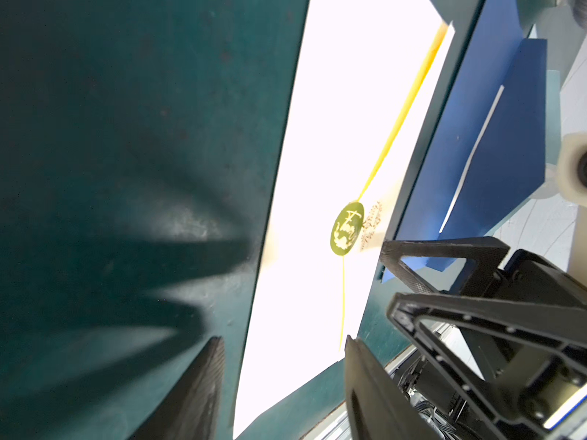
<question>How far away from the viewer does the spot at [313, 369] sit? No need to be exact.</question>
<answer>Around 0.18 meters.</answer>
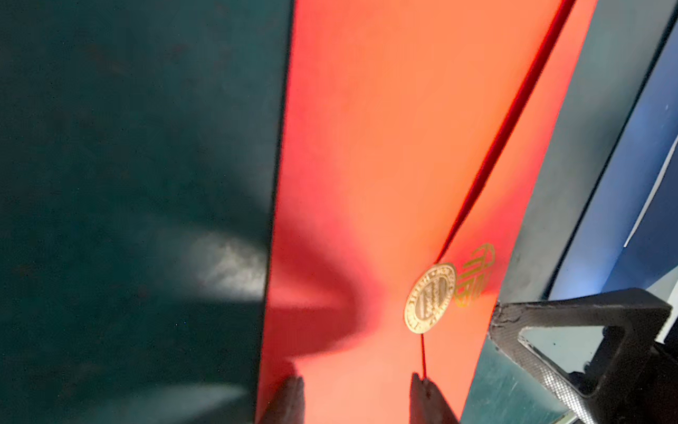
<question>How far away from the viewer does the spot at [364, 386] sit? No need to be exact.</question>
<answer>Around 0.12 meters.</answer>
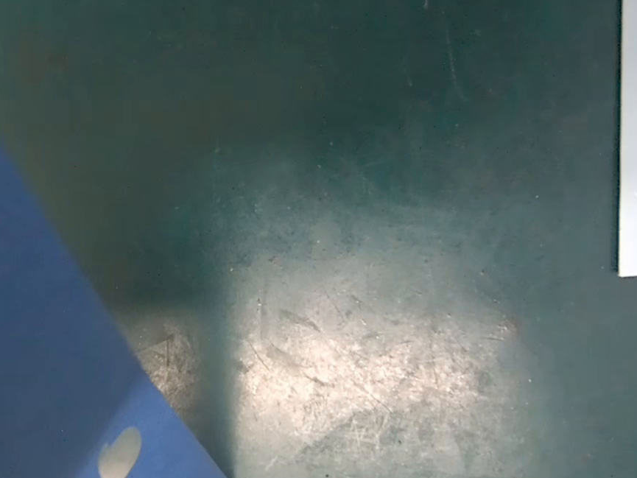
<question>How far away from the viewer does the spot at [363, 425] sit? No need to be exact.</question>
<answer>Around 0.21 meters.</answer>
